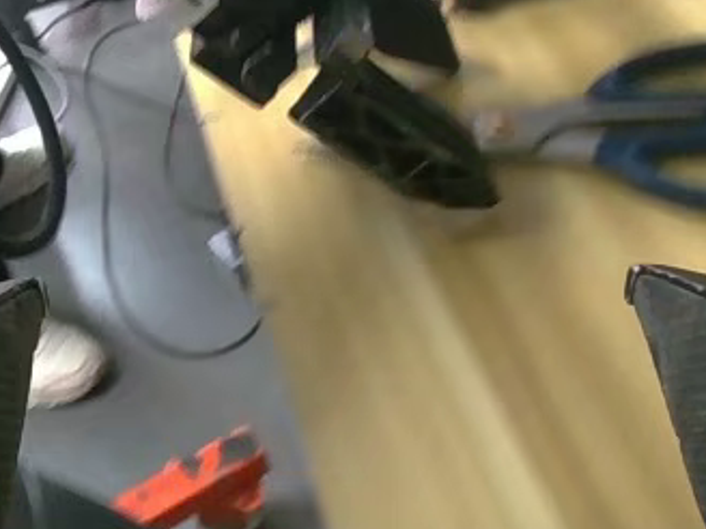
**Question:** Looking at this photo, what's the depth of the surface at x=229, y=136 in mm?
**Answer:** 298

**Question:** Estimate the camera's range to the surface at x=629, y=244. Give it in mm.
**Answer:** 242

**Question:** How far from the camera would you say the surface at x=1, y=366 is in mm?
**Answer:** 87

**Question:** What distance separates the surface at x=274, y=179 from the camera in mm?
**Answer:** 280

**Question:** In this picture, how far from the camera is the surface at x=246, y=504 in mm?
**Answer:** 830

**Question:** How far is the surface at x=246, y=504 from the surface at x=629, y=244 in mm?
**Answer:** 661

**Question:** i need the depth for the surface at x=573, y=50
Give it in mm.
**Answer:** 292

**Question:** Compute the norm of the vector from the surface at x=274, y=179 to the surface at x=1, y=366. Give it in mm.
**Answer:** 198

